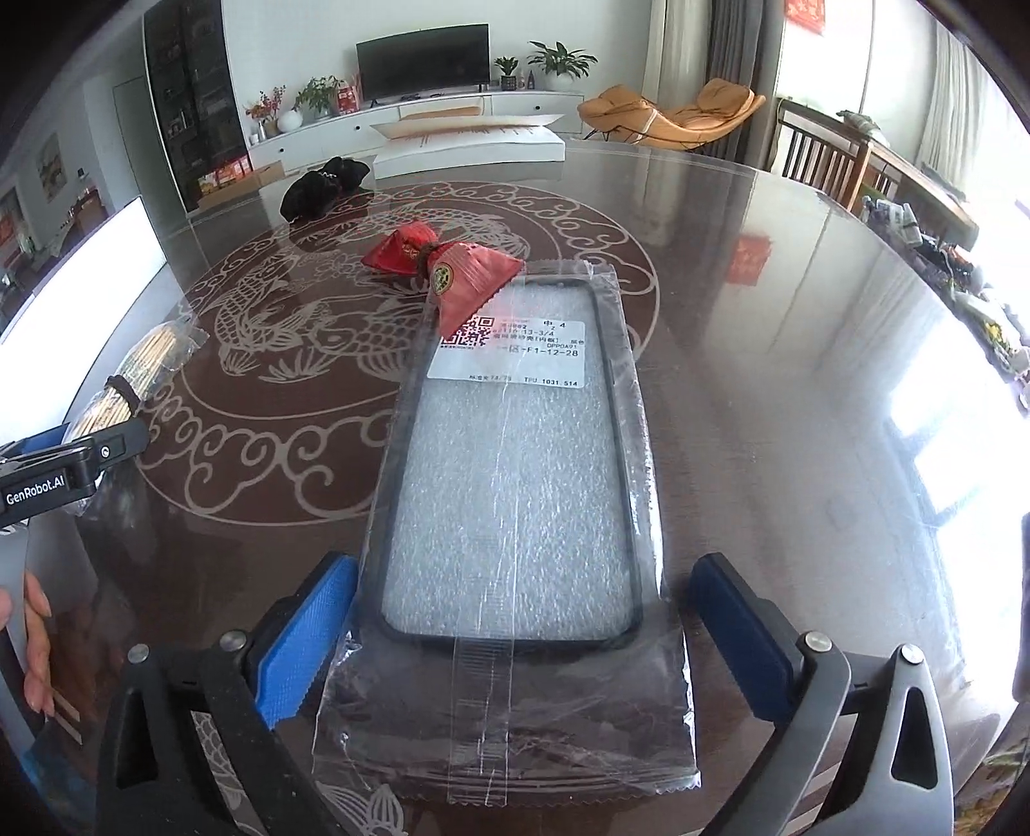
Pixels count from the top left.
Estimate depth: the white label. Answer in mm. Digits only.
154
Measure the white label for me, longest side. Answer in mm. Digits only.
58
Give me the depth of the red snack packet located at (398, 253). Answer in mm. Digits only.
197
